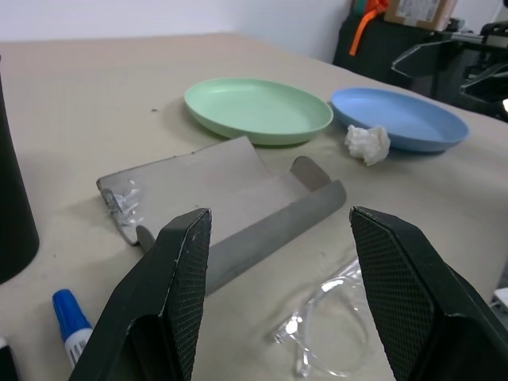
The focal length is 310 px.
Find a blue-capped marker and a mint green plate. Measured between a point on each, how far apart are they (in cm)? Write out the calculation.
Blue-capped marker: pixel (75, 325), depth ≈ 15.2 cm
Mint green plate: pixel (275, 114), depth ≈ 41.5 cm
Offset in the image plane ≈ 20.5 cm
Depth offset = 41.5 − 15.2 = 26.3 cm
Distance = √(offset in the image plane² + depth offset²) = √(20.5² + 26.3²) = 33.3 cm
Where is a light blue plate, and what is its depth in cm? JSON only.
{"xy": [418, 126], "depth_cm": 46.1}
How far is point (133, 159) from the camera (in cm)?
30.0
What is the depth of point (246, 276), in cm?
20.5
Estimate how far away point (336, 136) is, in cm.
40.3
